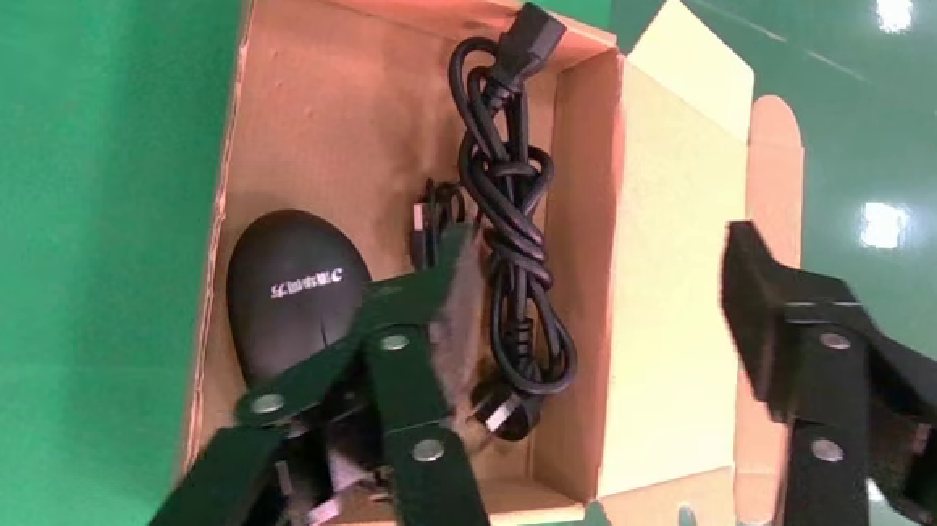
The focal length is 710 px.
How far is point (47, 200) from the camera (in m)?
0.257
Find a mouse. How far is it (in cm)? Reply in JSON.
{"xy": [296, 296], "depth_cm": 28.2}
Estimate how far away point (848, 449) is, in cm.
9.1
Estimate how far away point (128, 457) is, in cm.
26.4
